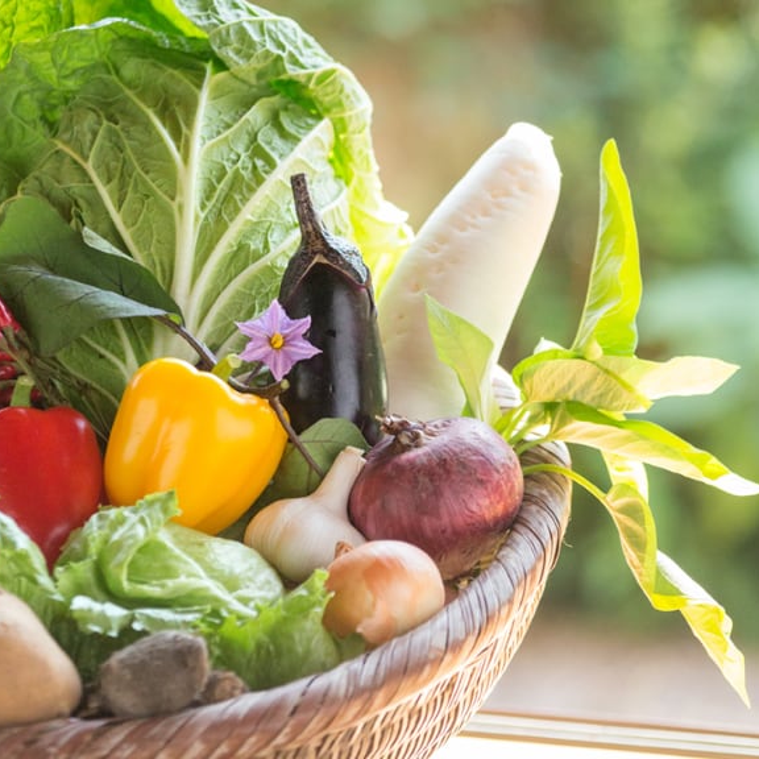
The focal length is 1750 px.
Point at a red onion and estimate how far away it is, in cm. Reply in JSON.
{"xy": [439, 489], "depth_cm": 86.6}
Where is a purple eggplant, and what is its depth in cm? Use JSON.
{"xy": [334, 327], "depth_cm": 92.0}
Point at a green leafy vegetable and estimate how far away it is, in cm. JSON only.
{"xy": [604, 410], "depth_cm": 95.3}
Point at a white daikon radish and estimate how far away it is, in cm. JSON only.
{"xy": [469, 268], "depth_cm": 100.7}
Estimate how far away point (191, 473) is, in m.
0.881
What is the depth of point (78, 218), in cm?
99.3
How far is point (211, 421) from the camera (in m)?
0.883
